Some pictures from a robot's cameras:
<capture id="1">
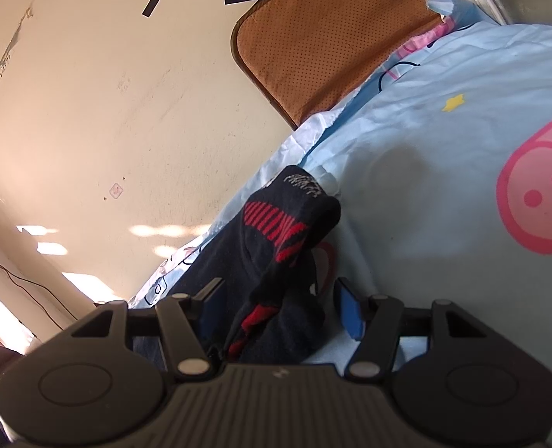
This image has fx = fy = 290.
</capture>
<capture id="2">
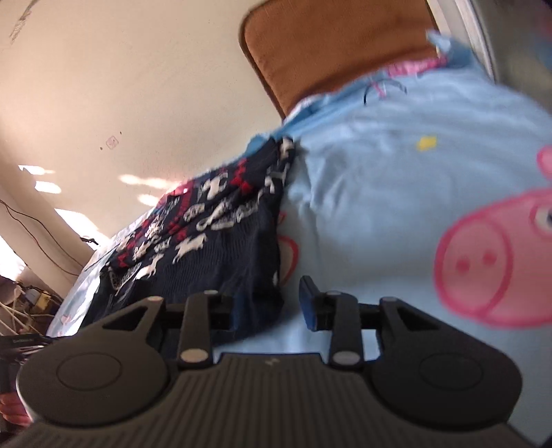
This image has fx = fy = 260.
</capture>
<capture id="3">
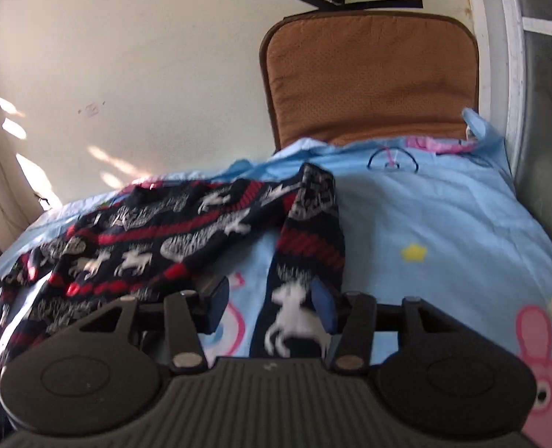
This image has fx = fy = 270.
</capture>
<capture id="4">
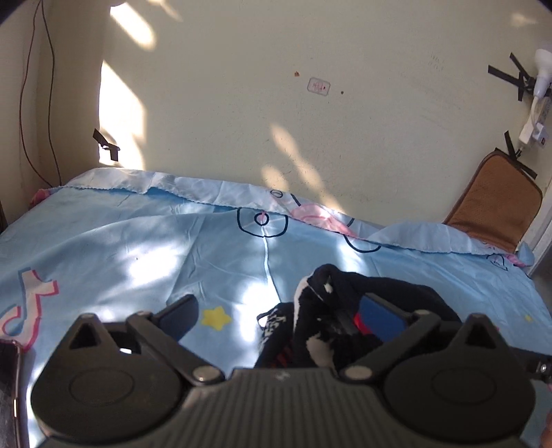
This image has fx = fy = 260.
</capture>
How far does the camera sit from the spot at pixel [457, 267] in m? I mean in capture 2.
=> 0.120m.
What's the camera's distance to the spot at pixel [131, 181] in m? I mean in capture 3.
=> 0.472m.
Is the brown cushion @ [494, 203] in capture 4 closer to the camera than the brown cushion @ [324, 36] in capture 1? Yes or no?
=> No.
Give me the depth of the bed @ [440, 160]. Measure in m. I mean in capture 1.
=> 0.160m.
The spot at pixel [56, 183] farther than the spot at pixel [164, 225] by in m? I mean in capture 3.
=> 0.157m.
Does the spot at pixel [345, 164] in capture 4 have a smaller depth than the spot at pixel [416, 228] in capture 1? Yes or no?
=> No.
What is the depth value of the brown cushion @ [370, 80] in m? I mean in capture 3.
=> 0.300m.
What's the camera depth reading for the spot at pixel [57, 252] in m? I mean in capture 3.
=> 0.323m.
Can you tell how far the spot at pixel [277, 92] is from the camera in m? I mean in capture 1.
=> 0.397m.
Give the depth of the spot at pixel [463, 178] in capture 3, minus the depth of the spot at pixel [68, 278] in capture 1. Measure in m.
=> -0.374m.
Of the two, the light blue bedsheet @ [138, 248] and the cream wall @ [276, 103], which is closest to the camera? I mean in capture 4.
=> The light blue bedsheet.
